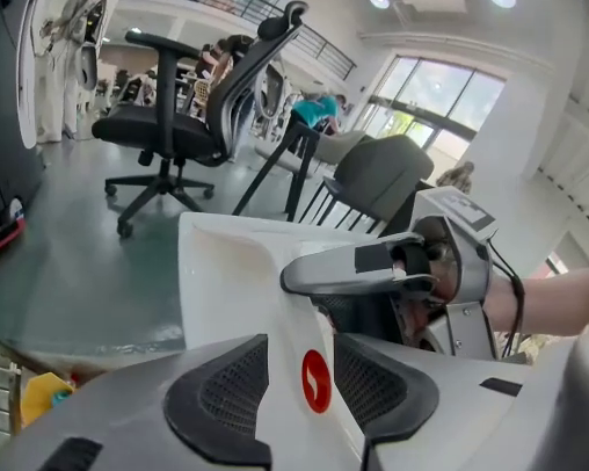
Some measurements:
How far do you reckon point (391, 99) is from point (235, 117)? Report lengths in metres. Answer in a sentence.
It's about 5.199 m.
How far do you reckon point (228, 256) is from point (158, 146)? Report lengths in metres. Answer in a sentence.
It's about 0.598 m.
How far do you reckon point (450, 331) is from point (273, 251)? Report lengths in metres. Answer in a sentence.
It's about 0.190 m.
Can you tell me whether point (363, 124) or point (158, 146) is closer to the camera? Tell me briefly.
Point (158, 146), I think.
